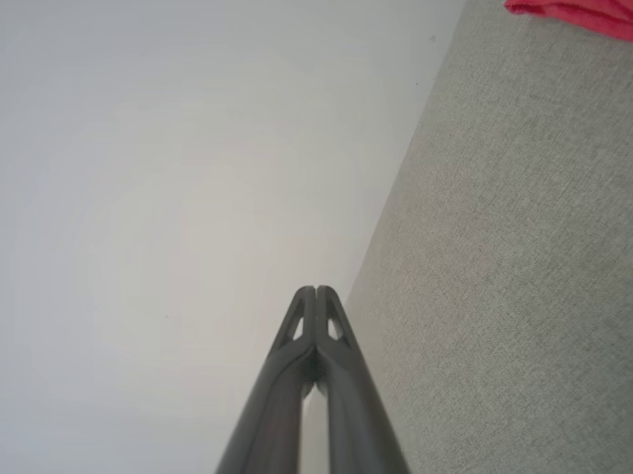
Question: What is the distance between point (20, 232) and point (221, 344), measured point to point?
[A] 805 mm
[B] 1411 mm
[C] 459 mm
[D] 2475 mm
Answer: [C]

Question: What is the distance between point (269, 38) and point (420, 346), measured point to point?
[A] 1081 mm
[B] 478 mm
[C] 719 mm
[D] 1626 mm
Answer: [B]

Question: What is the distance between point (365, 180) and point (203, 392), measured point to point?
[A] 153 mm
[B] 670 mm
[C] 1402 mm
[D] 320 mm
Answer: [B]

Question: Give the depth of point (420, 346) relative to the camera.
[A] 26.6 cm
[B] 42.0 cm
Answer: [A]

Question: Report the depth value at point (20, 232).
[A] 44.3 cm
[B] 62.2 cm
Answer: [B]

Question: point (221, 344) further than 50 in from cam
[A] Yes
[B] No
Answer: [B]

